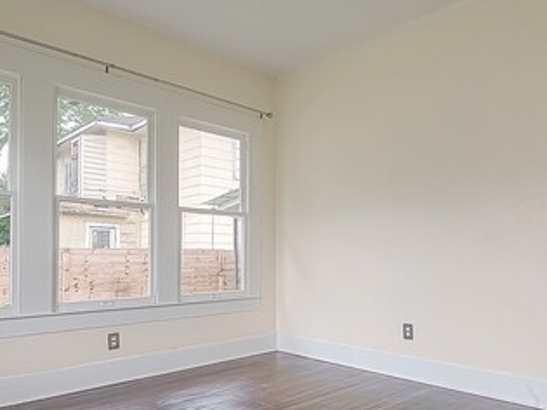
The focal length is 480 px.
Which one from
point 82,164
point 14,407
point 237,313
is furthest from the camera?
point 237,313

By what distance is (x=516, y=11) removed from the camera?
3364mm

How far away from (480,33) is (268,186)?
2480 mm

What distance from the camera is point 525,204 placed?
3194 millimetres

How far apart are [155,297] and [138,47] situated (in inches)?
83.0

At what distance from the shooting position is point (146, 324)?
4.05m

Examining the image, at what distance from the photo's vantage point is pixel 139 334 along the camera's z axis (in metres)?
3.99

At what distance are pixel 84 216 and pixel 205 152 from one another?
4.43ft

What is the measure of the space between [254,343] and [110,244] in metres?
1.77

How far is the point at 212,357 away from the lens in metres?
4.42

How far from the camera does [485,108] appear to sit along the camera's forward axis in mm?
3478

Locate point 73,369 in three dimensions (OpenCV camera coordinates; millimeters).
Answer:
(-1484, 1244, 3597)

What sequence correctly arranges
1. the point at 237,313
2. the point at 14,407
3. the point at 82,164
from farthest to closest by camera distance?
1. the point at 237,313
2. the point at 82,164
3. the point at 14,407

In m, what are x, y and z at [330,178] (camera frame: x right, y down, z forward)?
(0.57, -0.24, 4.62)

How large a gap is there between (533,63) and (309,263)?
258 centimetres

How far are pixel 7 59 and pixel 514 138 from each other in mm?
3555

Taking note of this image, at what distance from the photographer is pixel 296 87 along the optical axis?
506 centimetres

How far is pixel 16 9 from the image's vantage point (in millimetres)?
3597

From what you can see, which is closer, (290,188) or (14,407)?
(14,407)

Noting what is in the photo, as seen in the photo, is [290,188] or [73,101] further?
[290,188]

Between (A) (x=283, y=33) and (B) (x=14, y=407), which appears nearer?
(B) (x=14, y=407)

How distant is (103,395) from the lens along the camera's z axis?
3.48 meters

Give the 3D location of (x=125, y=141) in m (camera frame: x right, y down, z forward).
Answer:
(-1.22, -0.51, 4.17)
